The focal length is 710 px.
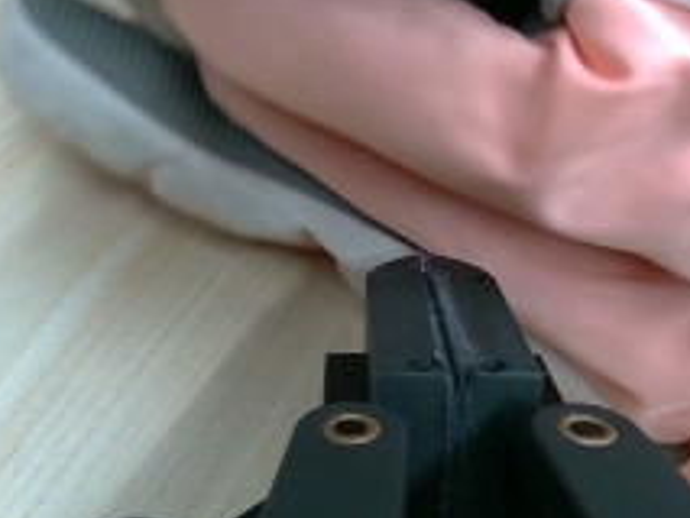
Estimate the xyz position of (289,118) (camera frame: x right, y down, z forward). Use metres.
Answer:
(-0.008, -0.022, 0.108)

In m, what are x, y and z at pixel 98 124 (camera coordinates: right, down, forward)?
(-0.040, -0.022, 0.117)

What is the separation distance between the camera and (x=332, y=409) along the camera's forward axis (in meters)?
0.075

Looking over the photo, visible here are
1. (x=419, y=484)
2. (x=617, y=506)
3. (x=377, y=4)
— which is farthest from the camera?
(x=377, y=4)

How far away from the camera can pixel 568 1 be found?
0.273 ft

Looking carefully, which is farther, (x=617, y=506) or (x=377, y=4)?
(x=377, y=4)

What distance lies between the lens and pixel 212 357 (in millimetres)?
130

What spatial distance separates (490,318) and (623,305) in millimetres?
30

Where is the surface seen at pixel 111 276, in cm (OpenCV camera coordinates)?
(-4.4, 0.3, 13.5)

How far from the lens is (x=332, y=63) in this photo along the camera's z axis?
0.350ft

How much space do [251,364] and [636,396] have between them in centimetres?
6.7

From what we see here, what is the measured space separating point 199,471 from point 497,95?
79 millimetres

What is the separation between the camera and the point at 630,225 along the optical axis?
0.349ft

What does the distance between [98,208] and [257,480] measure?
2.45 inches

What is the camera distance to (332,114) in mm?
113

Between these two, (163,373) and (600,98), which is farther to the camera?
(163,373)

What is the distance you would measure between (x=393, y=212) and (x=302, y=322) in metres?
0.037

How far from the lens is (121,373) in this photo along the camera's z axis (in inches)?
4.97

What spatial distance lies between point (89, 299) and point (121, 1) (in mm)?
78

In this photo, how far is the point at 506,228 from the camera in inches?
4.08

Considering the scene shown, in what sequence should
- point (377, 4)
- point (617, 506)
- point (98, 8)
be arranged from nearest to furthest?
1. point (617, 506)
2. point (377, 4)
3. point (98, 8)

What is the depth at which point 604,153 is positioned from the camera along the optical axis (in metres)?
0.101

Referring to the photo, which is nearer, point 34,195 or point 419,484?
point 419,484
